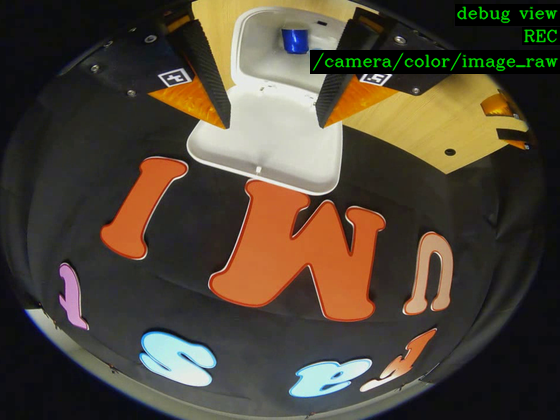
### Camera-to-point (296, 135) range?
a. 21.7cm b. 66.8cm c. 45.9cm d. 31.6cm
a

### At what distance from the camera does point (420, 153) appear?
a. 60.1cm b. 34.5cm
a

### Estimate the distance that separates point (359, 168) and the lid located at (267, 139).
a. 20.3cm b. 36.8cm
b

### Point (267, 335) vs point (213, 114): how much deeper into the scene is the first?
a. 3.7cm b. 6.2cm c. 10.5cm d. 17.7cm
d

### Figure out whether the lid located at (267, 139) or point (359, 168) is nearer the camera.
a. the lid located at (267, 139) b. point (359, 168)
a

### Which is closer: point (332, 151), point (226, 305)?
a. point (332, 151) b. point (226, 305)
a

